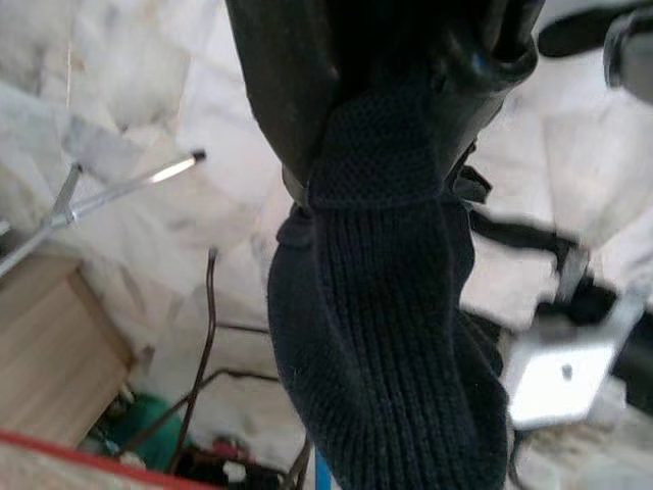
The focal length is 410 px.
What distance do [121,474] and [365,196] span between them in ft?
2.469

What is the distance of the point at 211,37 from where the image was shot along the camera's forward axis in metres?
0.876

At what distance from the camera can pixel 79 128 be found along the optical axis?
110.5 cm

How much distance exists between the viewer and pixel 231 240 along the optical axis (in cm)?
119.4

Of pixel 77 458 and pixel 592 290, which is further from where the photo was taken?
pixel 77 458

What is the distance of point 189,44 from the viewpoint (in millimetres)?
897

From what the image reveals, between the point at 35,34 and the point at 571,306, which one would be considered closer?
the point at 571,306

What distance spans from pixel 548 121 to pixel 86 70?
1069mm

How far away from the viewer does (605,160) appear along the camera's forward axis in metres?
0.815

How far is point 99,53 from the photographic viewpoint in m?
0.964

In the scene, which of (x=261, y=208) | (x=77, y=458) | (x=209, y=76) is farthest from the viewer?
(x=261, y=208)

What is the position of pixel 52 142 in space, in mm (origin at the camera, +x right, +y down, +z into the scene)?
(-787, -320, 1161)

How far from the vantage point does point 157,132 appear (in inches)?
41.06

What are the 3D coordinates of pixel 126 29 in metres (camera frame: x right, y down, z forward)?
(-0.455, -0.509, 0.915)

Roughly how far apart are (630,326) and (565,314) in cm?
3.3

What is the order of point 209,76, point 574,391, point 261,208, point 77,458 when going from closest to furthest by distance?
point 574,391
point 77,458
point 209,76
point 261,208

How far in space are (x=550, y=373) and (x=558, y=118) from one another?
746 millimetres

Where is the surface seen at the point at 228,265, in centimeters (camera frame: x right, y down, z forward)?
(-30.5, 3.7, 126.1)

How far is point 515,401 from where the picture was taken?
8.72 inches

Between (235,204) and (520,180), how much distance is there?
2.330 ft

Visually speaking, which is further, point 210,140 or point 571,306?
point 210,140

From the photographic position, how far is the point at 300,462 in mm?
844

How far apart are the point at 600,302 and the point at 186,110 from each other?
0.974 metres
